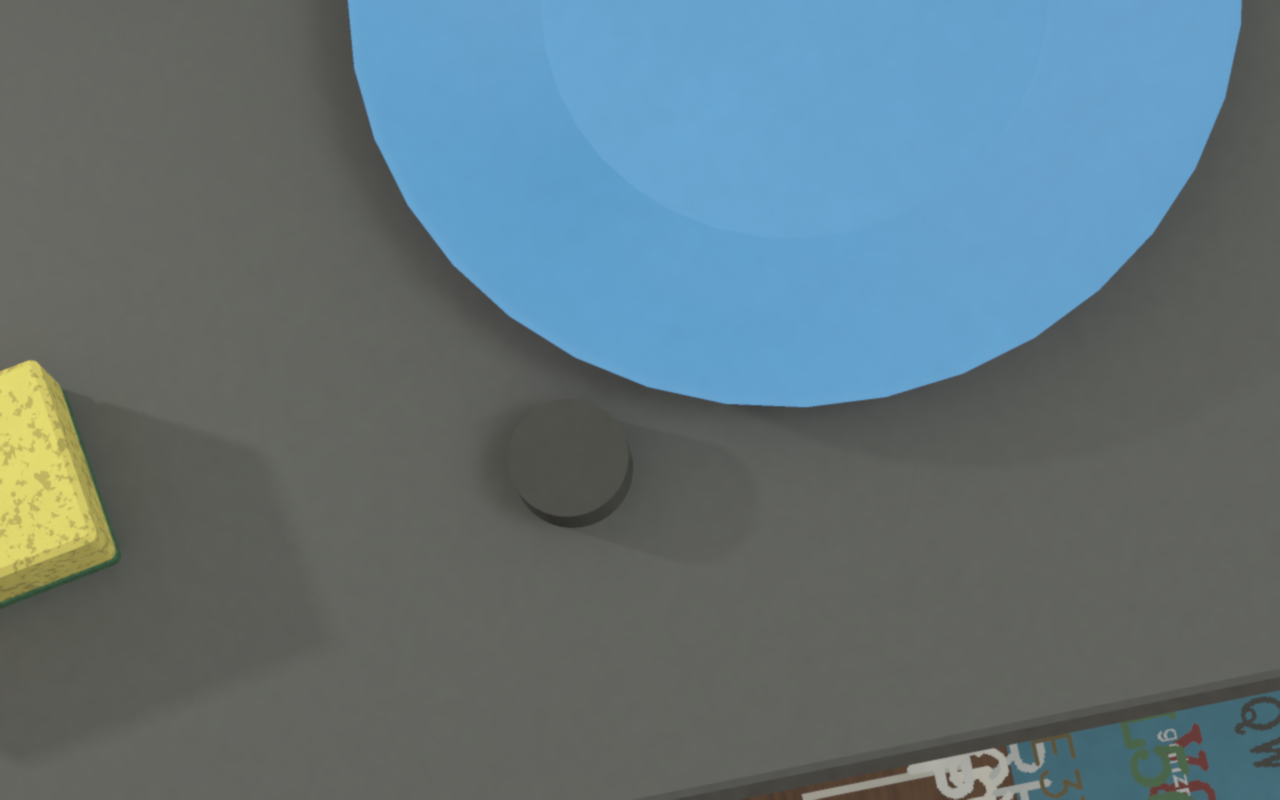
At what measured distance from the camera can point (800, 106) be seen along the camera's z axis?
1.02 m

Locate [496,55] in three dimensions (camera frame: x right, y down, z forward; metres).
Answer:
(-0.042, -0.102, 1.026)

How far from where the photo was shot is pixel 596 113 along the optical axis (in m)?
1.02

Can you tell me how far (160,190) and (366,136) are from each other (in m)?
0.06

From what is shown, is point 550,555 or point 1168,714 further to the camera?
point 1168,714

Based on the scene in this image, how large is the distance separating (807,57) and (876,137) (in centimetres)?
3.2

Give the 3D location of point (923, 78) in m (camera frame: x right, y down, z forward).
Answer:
(0.083, -0.094, 1.017)

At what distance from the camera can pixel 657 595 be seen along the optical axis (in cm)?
99.0

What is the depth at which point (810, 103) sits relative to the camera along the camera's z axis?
3.342 feet

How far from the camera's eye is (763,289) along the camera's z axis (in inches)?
39.38

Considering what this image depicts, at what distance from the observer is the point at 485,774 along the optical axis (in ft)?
3.22

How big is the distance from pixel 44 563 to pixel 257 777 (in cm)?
8.5

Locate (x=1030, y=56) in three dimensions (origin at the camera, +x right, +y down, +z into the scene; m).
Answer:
(0.114, -0.100, 1.016)

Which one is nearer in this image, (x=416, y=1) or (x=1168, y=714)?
(x=416, y=1)

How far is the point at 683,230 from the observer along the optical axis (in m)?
1.01

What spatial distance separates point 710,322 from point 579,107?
0.263 feet

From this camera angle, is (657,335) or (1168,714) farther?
(1168,714)

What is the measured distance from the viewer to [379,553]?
1.00 m

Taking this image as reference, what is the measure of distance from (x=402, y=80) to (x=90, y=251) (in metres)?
0.11

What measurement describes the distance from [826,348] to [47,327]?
231mm

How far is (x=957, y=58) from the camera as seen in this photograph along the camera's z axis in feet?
3.34
